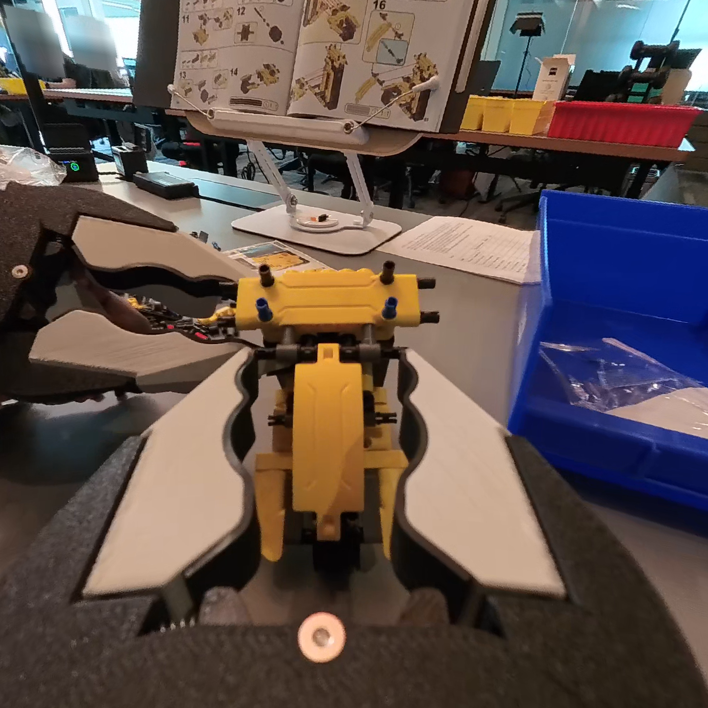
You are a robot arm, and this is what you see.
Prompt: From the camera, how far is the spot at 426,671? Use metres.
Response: The spot at 426,671 sits about 0.046 metres away.

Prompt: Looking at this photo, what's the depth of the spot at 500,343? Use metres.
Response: Maybe 0.362 metres.

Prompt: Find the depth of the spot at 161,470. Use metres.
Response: About 0.078 metres from the camera.

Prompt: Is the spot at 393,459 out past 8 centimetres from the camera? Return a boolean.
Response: True

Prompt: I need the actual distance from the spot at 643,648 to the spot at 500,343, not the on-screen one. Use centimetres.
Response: Around 32.4 centimetres, point to point.

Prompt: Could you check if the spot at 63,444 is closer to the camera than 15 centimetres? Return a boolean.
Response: False

